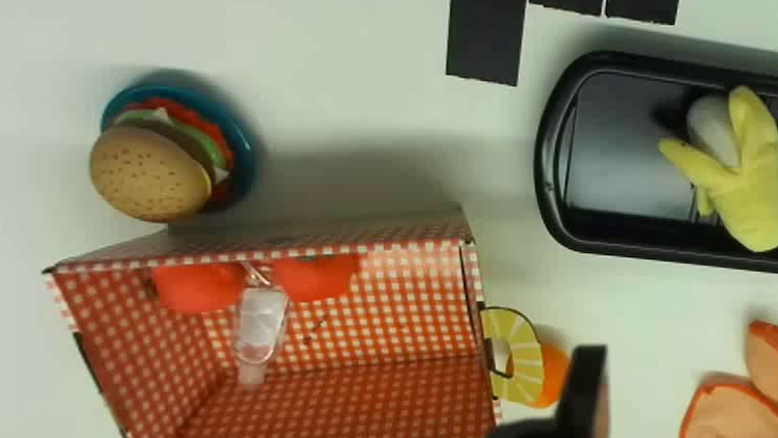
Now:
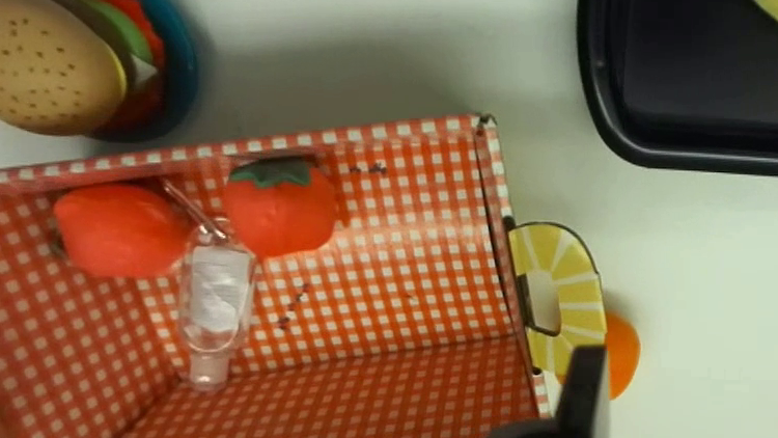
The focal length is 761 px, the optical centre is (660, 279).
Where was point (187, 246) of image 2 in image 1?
[241, 289]
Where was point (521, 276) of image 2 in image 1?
[487, 338]
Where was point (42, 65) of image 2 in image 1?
[158, 184]
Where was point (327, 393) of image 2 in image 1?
[339, 393]
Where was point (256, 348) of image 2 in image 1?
[285, 357]
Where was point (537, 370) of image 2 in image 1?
[495, 396]
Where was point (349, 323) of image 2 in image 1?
[355, 342]
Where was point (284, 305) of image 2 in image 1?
[308, 329]
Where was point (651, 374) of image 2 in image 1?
hidden
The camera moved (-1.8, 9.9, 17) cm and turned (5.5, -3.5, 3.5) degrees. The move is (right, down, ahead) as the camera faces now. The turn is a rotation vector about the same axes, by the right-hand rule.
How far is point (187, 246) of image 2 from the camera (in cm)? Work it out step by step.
Same point in image 1: (241, 289)
Lens distortion: small
Corrected for the turn = (241, 289) rotated by (-5.5, 3.5, -3.5) degrees = (300, 385)
Parallax in y = 385 - 246 = 139 px
Pixels from centre = 385 - 279 = 106 px
Depth = (focal length * move down - pixels from centre * move ahead) / parallax = (761 * 9.9 - 106 * 17) / 139 = (7533.9 - 1802) / 139 = 5731.9 / 139 = 41.2 cm
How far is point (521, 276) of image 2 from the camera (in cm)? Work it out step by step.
Same point in image 1: (487, 338)
Lens distortion: small
Corrected for the turn = (487, 338) rotated by (-5.5, 3.5, -3.5) degrees = (540, 420)
Parallax in y = 420 - 276 = 144 px
Pixels from centre = 420 - 279 = 141 px
Depth = (focal length * move down - pixels from centre * move ahead) / parallax = (761 * 9.9 - 141 * 17) / 144 = (7533.9 - 2397) / 144 = 5136.9 / 144 = 35.7 cm
